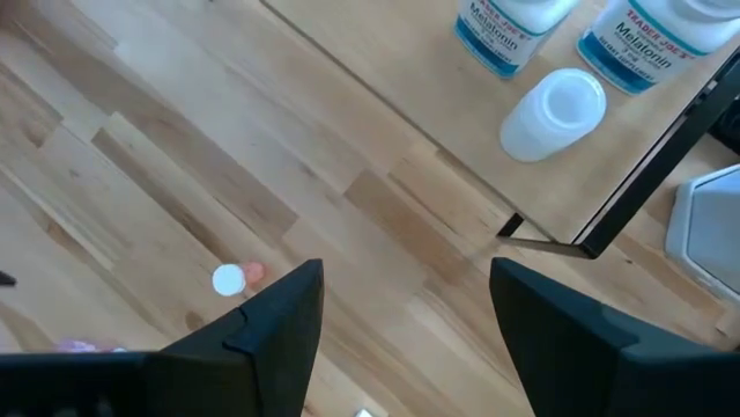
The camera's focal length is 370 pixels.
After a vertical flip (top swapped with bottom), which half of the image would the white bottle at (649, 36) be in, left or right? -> right
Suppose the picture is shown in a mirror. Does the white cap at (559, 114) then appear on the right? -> no
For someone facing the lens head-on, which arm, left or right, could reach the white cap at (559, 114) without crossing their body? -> left
